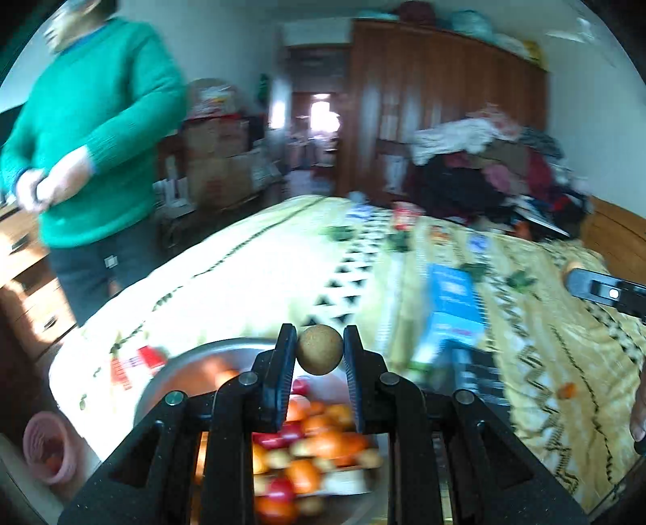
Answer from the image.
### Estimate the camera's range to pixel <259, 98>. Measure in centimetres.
The camera is 220.8 cm from pixel <259, 98>.

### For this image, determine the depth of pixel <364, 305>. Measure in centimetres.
Roughly 54.1 cm from the viewpoint.

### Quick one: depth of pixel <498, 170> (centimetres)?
Pixel <498, 170> sits about 120.4 cm away.

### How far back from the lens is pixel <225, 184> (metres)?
Roughly 1.432 m from the viewpoint.

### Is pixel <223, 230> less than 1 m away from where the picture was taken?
Yes.

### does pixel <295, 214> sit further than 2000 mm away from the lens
No.

